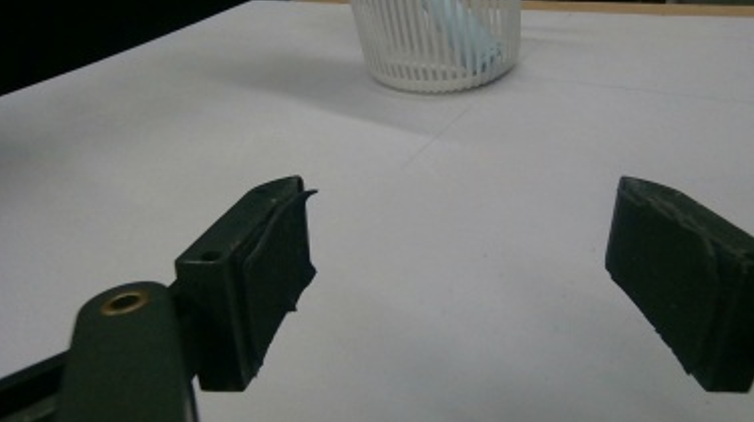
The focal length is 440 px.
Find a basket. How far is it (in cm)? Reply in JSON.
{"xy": [435, 1], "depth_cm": 28.2}
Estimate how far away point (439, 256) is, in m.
0.194
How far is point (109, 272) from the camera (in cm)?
21.8
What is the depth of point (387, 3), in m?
0.287
